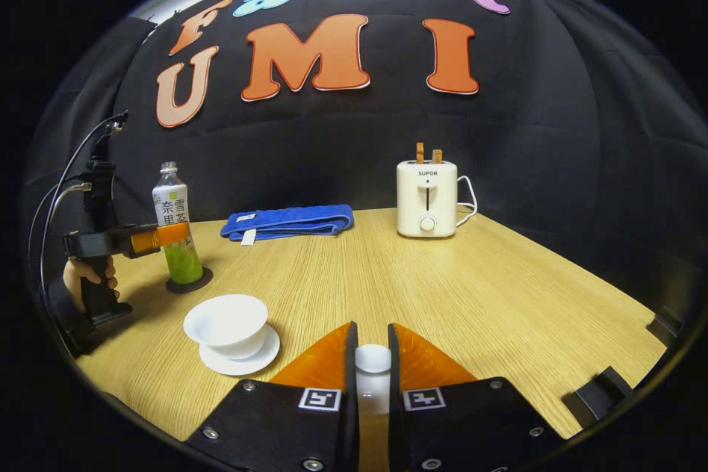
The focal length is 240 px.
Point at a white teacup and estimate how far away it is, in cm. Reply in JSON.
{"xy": [222, 324], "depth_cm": 16.0}
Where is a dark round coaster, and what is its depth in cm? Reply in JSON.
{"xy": [179, 288], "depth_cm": 28.5}
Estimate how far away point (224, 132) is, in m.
0.593
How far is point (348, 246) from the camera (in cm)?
47.0
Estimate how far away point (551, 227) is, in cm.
59.7
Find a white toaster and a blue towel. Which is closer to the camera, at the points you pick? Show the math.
White toaster: pixel (425, 180), depth ~ 44.4 cm
Blue towel: pixel (319, 219), depth ~ 56.2 cm
Compare the depths: 44.4 < 56.2
Closer to the camera: white toaster
